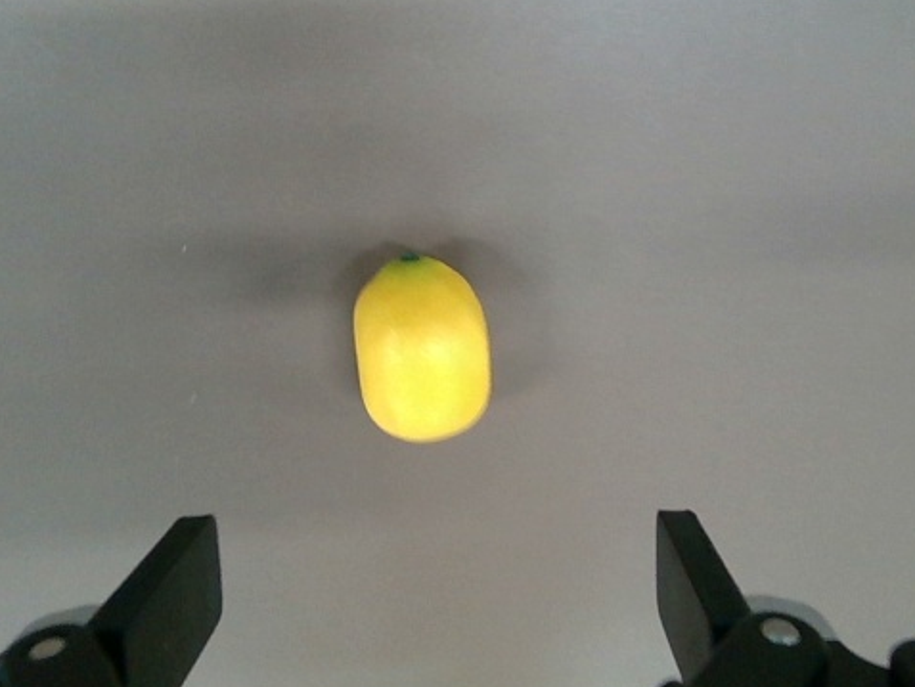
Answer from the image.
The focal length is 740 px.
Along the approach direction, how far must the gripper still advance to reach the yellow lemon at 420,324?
approximately 153 mm
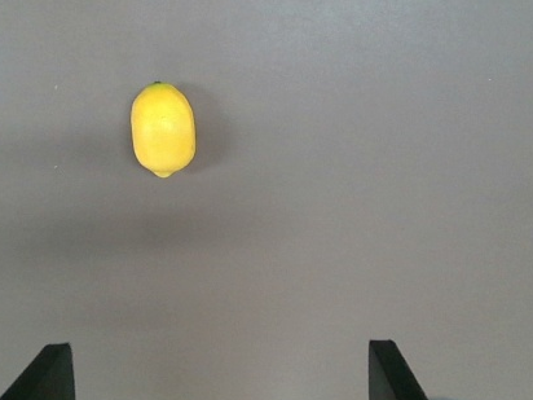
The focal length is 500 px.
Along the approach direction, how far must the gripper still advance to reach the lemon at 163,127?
approximately 308 mm
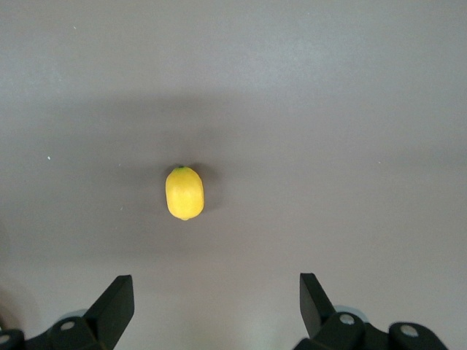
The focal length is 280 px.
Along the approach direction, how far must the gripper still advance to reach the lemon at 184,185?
approximately 278 mm
